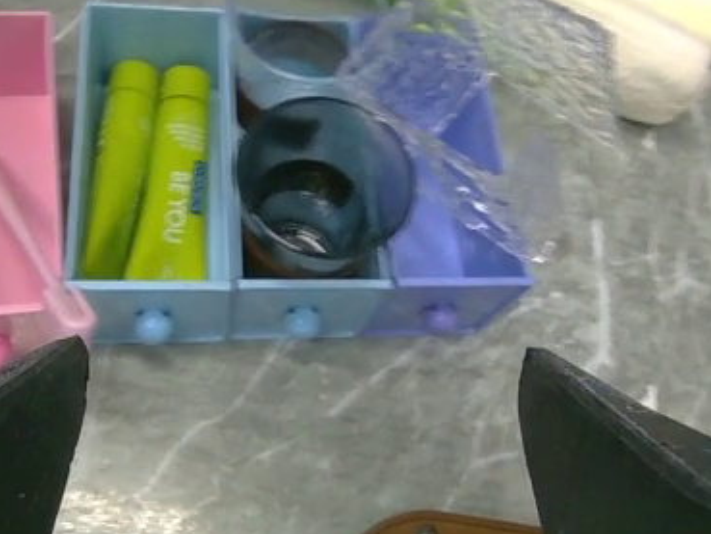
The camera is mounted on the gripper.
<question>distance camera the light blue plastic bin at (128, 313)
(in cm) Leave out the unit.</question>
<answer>35.9</answer>
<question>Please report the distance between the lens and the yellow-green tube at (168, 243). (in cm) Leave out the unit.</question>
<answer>40.4</answer>
